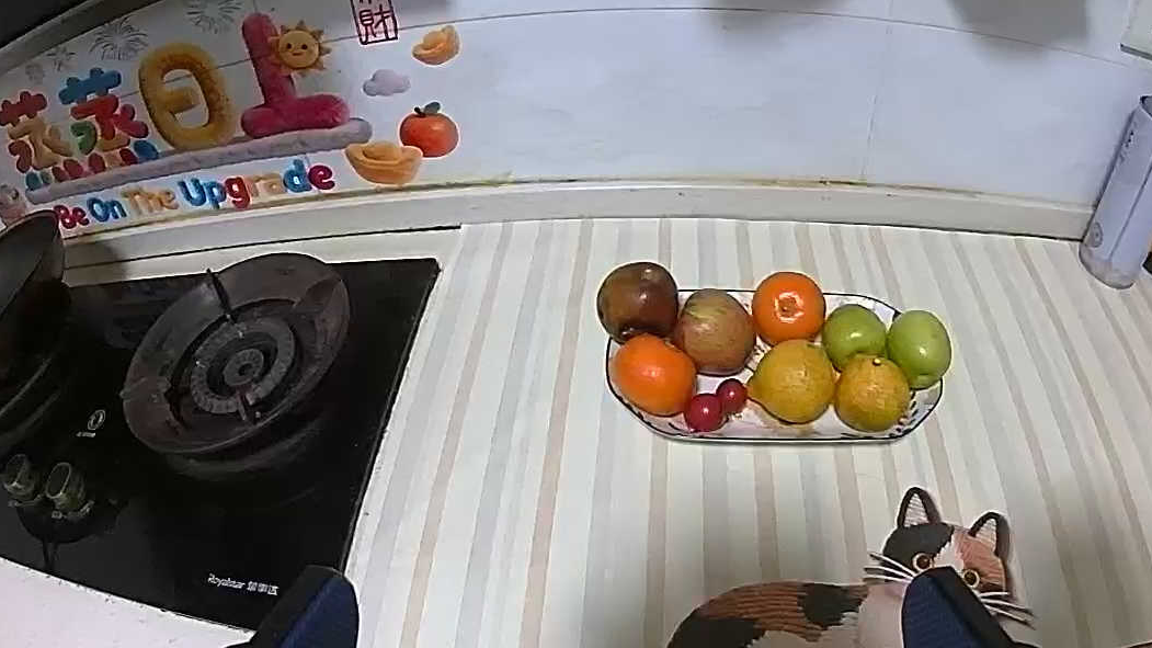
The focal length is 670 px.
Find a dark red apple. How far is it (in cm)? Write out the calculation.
Position in the image: (638, 300)
Opposite edges: (596, 304), (677, 298)
Size in pixels = sqrt((677 - 596)^2 + (304 - 298)^2) = 81 px
Real size ≈ 6.4 cm
Distance = focal length * real size / size in pixels = 670 * 6.4 / 81 = 52.9 cm
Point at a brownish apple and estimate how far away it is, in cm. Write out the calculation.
Position in the image: (715, 330)
Opposite edges: (685, 302), (746, 363)
Size in pixels = sqrt((746 - 685)^2 + (363 - 302)^2) = 86 px
Real size ≈ 6.9 cm
Distance = focal length * real size / size in pixels = 670 * 6.9 / 86 = 53.8 cm
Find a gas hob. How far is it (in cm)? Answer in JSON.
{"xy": [227, 366], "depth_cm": 57.2}
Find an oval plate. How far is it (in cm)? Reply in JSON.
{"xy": [917, 416], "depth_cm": 50.6}
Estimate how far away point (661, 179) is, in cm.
68.4
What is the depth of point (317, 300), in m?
0.584
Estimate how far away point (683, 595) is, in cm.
44.4
